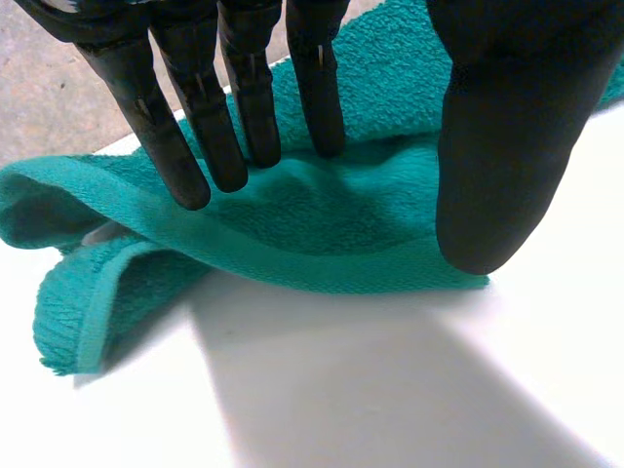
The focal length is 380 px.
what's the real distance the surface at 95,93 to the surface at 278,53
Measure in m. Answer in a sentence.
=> The estimated distance from the surface at 278,53 to the surface at 95,93 is 0.300 m.
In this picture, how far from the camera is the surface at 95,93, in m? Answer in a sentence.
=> The camera is separated from the surface at 95,93 by 0.568 m.
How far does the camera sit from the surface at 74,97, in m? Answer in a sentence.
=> From the lens, the surface at 74,97 is about 0.559 m away.
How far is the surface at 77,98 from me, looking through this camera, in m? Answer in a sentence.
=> From the lens, the surface at 77,98 is about 0.561 m away.
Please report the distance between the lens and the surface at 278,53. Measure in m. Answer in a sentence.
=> The image puts the surface at 278,53 at a depth of 0.660 m.
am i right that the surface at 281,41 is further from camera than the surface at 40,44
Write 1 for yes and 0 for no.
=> 1
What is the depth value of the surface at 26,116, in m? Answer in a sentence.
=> The surface at 26,116 lies at roughly 0.543 m from the camera.
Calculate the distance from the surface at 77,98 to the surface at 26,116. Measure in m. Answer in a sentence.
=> From the surface at 77,98 to the surface at 26,116 it is 0.071 m.
